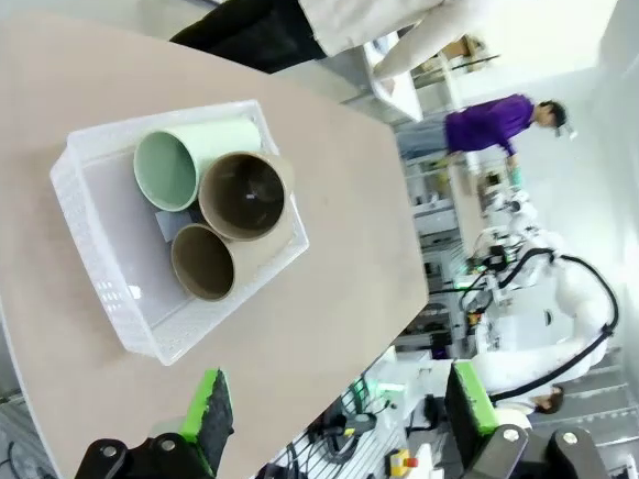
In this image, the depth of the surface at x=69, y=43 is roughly 34.3 cm.
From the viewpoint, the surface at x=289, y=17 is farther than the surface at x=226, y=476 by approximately 58.8 cm.
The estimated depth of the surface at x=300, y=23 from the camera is 101.1 cm.
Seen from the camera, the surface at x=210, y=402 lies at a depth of 12.4 cm.
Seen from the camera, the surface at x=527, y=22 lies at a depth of 341.8 cm.
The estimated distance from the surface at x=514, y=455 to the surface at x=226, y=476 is 43.4 cm.
